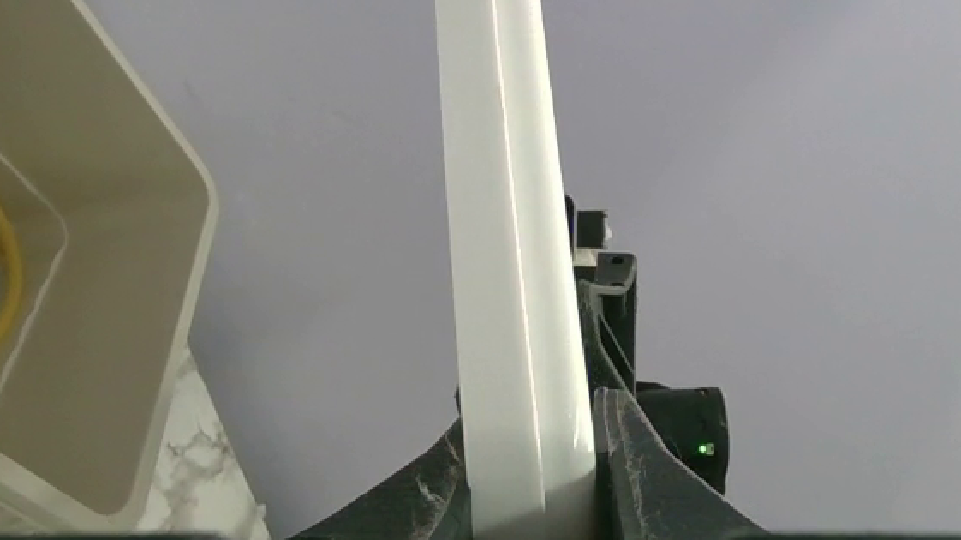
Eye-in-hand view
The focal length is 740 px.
To grasp the tub seen at (115,388), the jaws have to slide left.
The remaining forward travel before the fingers are even with the tub seen at (115,388) is 6.0 inches.
